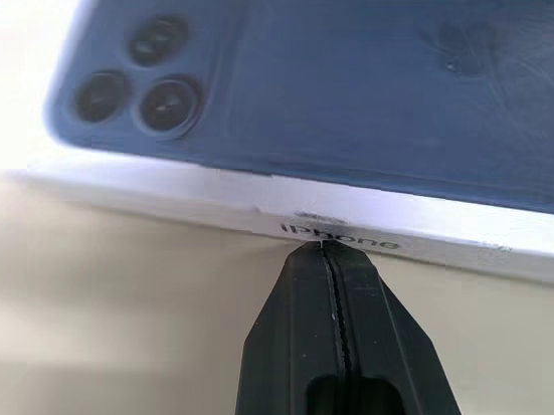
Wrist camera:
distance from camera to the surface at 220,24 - 10 centimeters
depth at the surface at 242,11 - 10 centimeters
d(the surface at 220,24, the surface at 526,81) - 7 centimeters
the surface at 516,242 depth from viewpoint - 7 centimeters
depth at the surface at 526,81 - 8 centimeters
